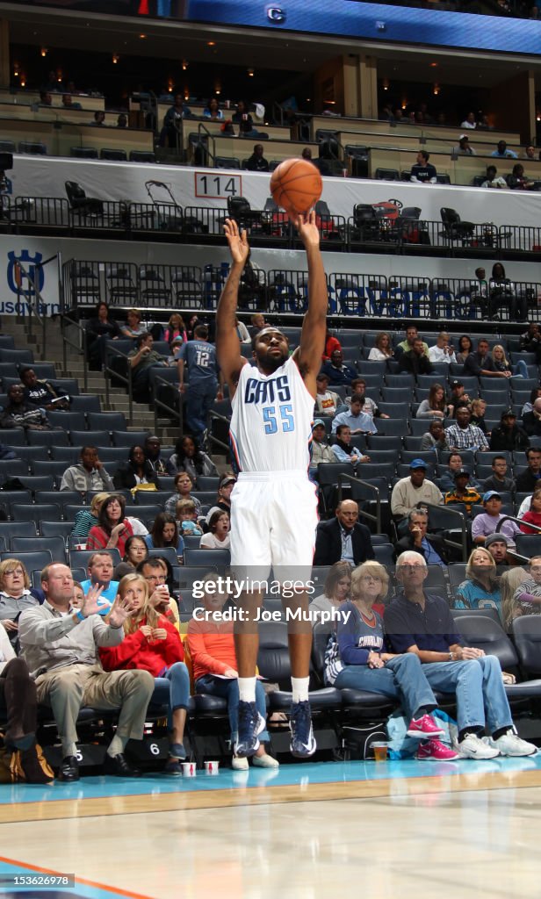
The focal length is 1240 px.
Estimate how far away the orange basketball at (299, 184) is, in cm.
625.8
